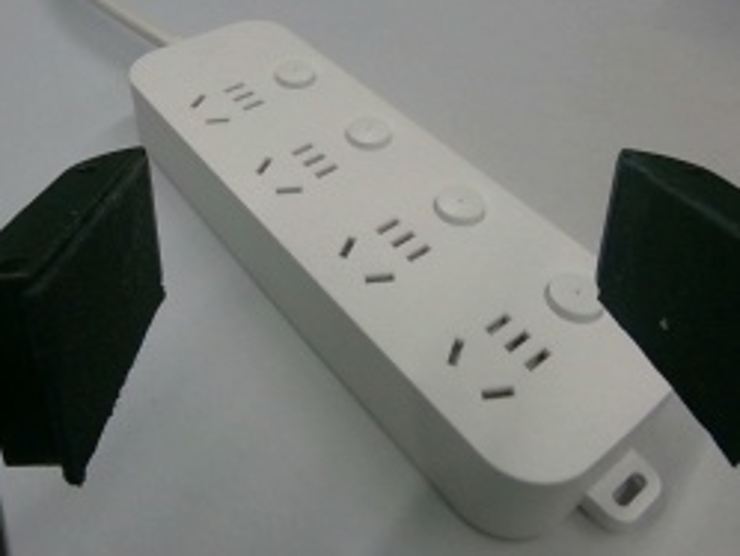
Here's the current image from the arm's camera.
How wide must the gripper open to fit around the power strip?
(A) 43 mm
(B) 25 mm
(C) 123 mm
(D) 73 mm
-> D
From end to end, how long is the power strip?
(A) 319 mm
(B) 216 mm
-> B
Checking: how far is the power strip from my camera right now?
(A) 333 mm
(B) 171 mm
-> B
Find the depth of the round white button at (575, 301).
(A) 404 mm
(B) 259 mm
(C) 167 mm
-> C
